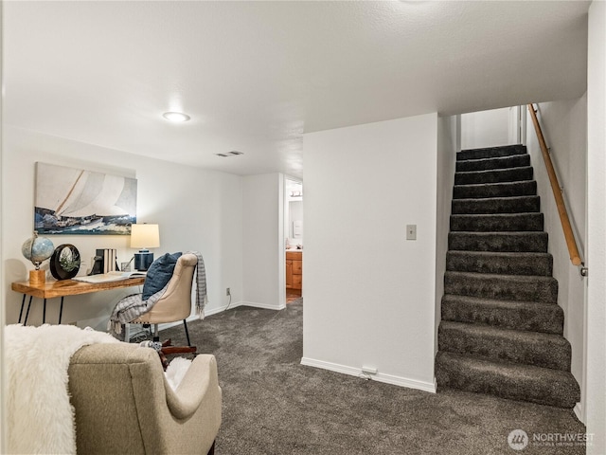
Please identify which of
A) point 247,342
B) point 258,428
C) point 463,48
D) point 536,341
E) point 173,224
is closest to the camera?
point 463,48

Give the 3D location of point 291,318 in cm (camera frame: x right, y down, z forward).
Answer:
(-16, 127, 454)

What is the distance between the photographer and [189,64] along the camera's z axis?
5.80 feet

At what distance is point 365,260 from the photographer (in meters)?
2.79

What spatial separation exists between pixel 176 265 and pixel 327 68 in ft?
6.91

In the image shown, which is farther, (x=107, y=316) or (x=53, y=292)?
(x=107, y=316)

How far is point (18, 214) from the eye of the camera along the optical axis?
9.47 ft

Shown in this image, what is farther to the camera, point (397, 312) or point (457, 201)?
point (457, 201)

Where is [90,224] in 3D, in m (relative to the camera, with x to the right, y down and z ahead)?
(-2.19, -0.03, 3.38)

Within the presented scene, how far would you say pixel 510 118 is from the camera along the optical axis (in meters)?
4.96

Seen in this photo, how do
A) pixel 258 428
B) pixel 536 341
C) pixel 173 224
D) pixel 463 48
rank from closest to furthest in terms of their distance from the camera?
pixel 463 48 → pixel 258 428 → pixel 536 341 → pixel 173 224

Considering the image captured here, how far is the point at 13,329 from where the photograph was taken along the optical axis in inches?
41.3

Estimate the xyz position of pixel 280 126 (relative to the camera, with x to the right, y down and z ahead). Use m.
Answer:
(-0.19, -0.87, 2.84)

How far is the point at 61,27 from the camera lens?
1452 mm

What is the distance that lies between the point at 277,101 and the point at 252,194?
3131mm

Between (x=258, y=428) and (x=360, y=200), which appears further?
(x=360, y=200)

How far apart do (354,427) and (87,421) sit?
156 centimetres

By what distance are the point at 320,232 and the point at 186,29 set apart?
6.28 feet

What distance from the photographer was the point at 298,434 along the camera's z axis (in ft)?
6.50

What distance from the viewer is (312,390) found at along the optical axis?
2531 millimetres

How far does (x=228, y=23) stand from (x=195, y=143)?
7.01 feet

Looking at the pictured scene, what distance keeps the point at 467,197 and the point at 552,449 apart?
2796 millimetres

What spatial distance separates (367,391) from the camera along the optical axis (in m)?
2.52
